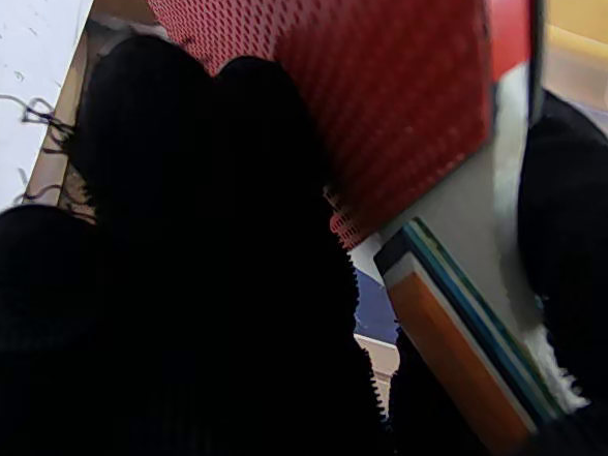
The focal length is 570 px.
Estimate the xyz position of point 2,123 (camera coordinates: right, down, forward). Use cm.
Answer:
(-20.0, -7.0, 37.9)

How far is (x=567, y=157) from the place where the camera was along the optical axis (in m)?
0.071

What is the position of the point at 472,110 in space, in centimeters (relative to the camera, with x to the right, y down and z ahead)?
(2.1, -1.4, 6.8)

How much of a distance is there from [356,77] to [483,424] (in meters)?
0.056

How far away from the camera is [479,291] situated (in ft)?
0.269

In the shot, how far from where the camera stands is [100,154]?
0.080 meters

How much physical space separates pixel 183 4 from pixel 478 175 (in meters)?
0.090

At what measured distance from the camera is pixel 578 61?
0.548 meters

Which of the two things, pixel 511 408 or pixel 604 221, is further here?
pixel 511 408

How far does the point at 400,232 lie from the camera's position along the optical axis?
3.50 inches

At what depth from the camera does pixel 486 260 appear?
79 mm

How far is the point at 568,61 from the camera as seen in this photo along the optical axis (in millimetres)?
547

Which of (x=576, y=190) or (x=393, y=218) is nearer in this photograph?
(x=576, y=190)

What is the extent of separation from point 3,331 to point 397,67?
0.059 metres

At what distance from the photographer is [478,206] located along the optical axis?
76 mm

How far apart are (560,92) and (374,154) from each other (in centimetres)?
54.0

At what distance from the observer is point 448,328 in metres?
0.086

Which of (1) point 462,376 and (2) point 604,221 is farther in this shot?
(1) point 462,376

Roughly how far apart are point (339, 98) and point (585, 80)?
1.815ft

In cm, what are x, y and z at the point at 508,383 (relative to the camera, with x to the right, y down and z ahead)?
(3.0, 2.2, 8.3)

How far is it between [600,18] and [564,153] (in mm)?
579
